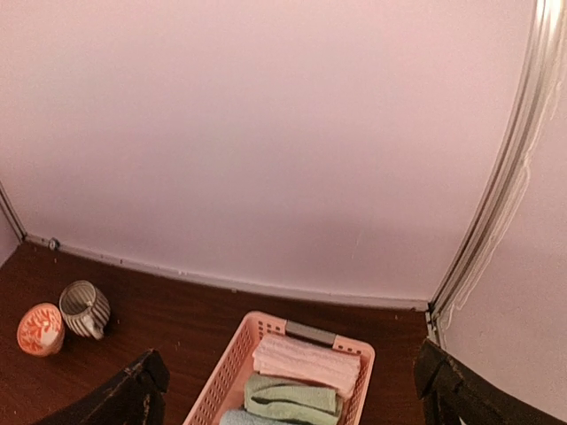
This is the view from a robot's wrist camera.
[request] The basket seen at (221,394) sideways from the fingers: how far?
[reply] The left/right gap between the gripper fingers and the basket seen at (221,394) measures 0.104m left.
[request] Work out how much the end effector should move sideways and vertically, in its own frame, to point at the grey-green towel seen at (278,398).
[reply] The in-plane displacement from the gripper axis to the grey-green towel seen at (278,398) amounts to 0.015m left and 0.301m down.
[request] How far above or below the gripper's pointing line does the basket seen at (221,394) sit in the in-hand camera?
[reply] In tool coordinates, the vertical delta from the gripper's pointing axis to the basket seen at (221,394) is 0.333m down.
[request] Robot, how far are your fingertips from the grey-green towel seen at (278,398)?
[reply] The gap from the gripper tips to the grey-green towel seen at (278,398) is around 0.344m.
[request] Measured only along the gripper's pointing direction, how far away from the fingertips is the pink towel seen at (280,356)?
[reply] The along-axis distance from the fingertips to the pink towel seen at (280,356) works out to 0.228m.
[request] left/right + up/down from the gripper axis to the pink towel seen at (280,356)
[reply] The sideways and vertical offset from the gripper's axis to the pink towel seen at (280,356) is 0.014m left and 0.276m down.
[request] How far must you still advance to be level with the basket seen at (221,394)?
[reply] The forward distance from the fingertips along the gripper's axis to the basket seen at (221,394) is 0.188m.
